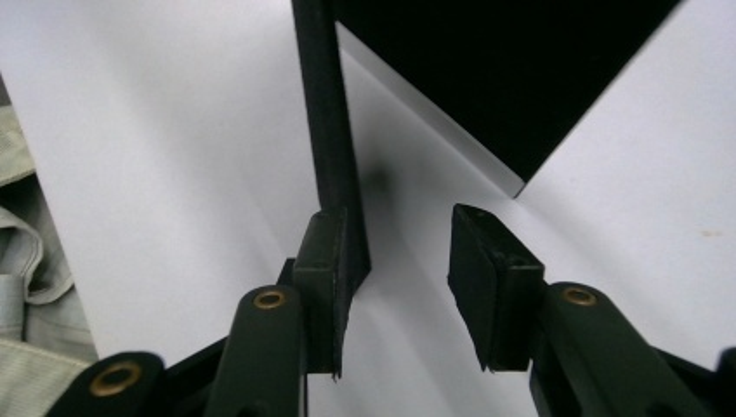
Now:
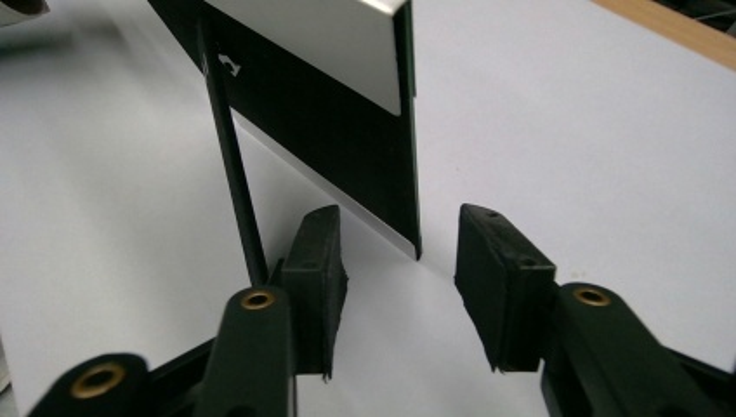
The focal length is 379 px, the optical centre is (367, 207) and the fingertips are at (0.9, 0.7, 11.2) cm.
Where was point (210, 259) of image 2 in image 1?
[277, 175]
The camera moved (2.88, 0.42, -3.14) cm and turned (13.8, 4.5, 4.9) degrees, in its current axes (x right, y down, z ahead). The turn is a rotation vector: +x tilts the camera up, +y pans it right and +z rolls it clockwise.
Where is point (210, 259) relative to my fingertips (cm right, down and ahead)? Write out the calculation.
Match in image 1: (277, 175)
Lens distortion: small
With the camera's turn undone = (277, 175) rotated by (-13.8, -4.5, -4.9) degrees = (245, 277)
Disparity in x = 245 - 210 = 35 px
Pixels from centre = 245 - 367 = -122 px
Depth = (focal length * move right - pixels from centre * move ahead) / disparity = (379 * 2.88 - (-122) * (-3.14)) / 35 = (1091.52 - 383.08) / 35 = 708.44 / 35 = 20.2 cm
Right of the camera = (x - centre x) * depth / focal length = (210 - 367) * 20.2 / 379 = -8.4 cm
Down from the camera = (y - centre y) * depth / focal length = (259 - 207) * 20.2 / 379 = 2.8 cm
Offset = (right, down, depth) - fingertips = (-8.4, 2.8, 20.2) - (0.9, 0.7, 11.2) = (-9.3, 2.1, 9.0) cm
If I closed now, would that point be between the fingertips? no
